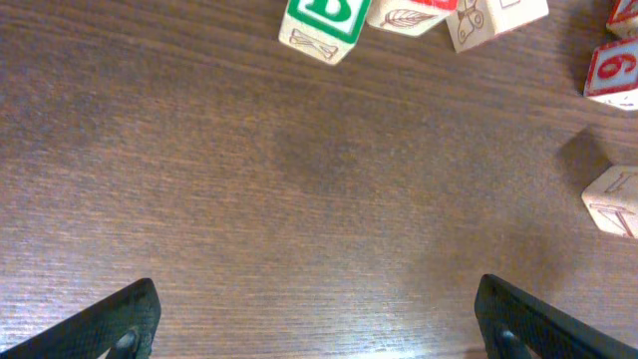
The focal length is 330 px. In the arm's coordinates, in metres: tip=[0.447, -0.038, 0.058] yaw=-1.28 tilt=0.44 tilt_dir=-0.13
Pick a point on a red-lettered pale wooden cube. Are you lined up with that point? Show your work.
Red-lettered pale wooden cube: pixel (612, 76)
Where the gripper would land: (292, 241)
Offset right in the image ≈ 0.171 m
Offset up in the image ≈ 0.088 m
Image right, in the arm's axes = (cos(yaw), sin(yaw)) = (cos(-1.28), sin(-1.28)) = (0.287, -0.958)
Image up, in the arm's axes = (-sin(yaw), cos(yaw)) = (0.958, 0.287)
Move = offset right × image right + offset up × image up = 0.171 × (0.287, -0.958) + 0.088 × (0.958, 0.287) = (0.133, -0.139) m
New position = tip + move = (0.447, -0.038) + (0.133, -0.139) = (0.580, -0.177) m
Distance to move = √(0.133² + (-0.139)²) = 0.192 m
Lined up (within 0.02 m)? 0.192 ≥ 0.02, so no
